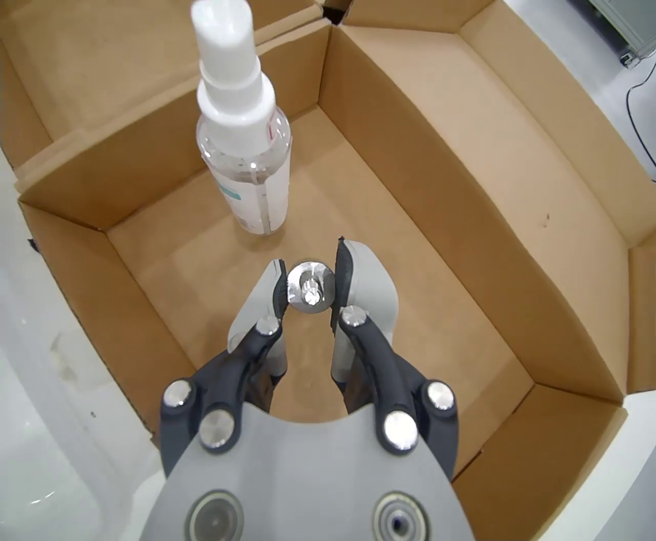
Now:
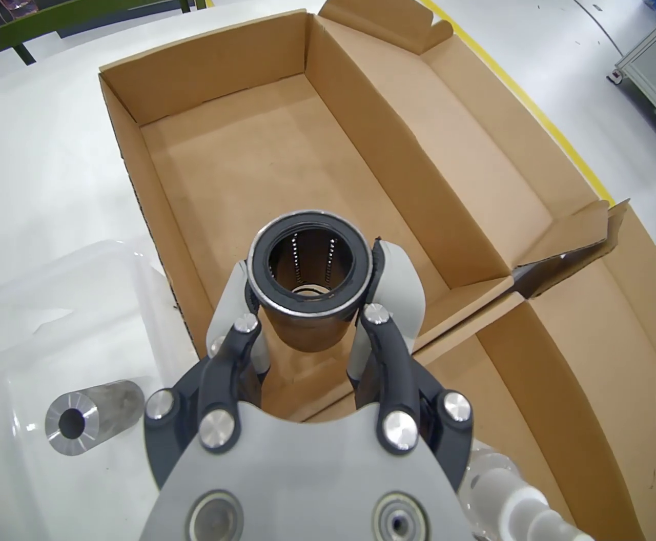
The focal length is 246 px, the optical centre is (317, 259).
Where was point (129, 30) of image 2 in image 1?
out of view
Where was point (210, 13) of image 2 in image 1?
out of view
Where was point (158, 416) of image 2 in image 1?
on the gripper
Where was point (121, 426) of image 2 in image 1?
out of view
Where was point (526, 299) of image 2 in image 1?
[332, 22]
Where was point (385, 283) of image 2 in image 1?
moved
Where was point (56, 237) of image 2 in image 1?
out of view
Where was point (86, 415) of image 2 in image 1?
out of view
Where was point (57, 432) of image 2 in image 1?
out of view
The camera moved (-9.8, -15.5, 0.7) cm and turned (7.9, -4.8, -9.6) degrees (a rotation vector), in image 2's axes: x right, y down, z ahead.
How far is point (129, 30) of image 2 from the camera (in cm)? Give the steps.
Same point in image 1: out of view, so can't triangulate
Estimated depth: about 30.4 cm
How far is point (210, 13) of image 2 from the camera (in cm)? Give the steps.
Same point in image 1: out of view, so can't triangulate
Estimated depth: about 32.2 cm
